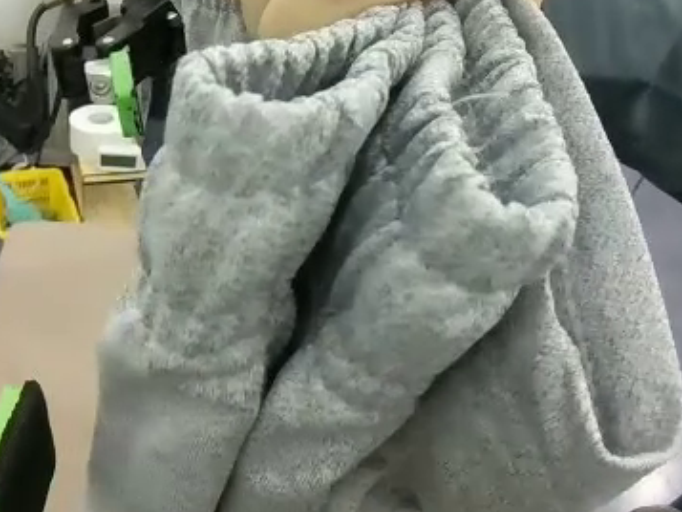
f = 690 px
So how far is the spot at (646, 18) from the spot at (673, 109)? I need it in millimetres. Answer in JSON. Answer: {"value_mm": 48}
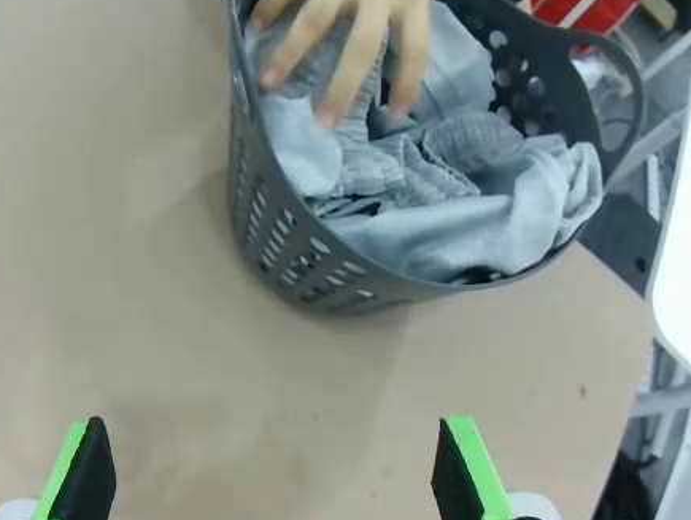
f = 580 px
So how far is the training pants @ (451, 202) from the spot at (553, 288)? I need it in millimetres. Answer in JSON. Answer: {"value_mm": 284}
